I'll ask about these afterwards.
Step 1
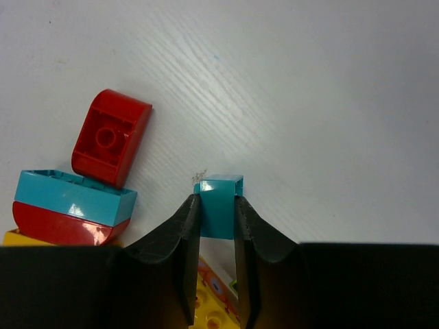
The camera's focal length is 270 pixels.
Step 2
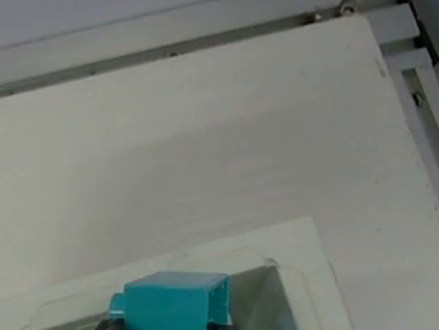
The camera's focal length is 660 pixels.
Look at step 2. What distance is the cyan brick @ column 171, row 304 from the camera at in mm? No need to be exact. approximately 132 mm
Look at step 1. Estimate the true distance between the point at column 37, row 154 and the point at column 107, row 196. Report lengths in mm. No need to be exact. approximately 75 mm
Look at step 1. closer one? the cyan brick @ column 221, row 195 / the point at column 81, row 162 the cyan brick @ column 221, row 195
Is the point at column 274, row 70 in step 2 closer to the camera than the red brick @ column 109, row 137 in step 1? no
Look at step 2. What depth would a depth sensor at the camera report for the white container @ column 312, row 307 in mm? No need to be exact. approximately 188 mm
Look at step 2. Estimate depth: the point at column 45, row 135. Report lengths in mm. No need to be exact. approximately 330 mm
